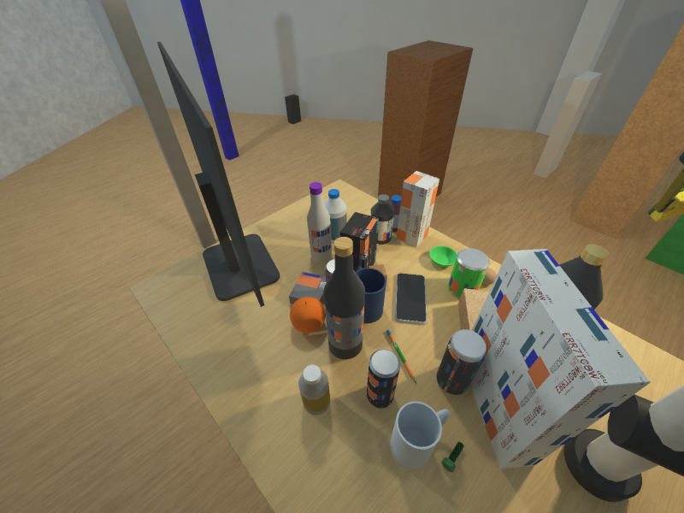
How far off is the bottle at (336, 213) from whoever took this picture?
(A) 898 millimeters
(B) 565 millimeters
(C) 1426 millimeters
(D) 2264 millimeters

A

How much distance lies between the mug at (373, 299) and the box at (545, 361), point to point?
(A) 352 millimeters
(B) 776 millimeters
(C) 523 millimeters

A

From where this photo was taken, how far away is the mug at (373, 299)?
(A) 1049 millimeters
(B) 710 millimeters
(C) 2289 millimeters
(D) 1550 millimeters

B

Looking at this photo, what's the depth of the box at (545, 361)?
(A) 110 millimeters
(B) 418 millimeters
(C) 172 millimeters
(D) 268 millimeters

B

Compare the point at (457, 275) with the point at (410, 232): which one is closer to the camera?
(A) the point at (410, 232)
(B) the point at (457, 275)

B

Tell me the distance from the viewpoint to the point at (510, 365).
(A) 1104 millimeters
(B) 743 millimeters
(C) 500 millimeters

C

